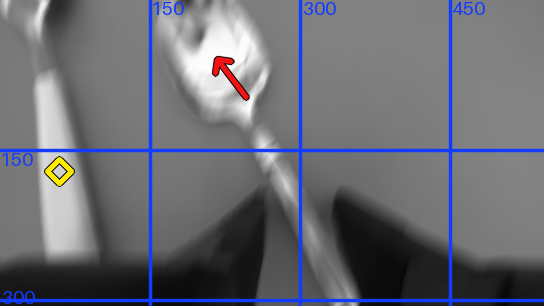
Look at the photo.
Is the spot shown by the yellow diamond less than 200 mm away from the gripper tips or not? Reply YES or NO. YES
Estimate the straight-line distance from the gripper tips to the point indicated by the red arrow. 63 mm
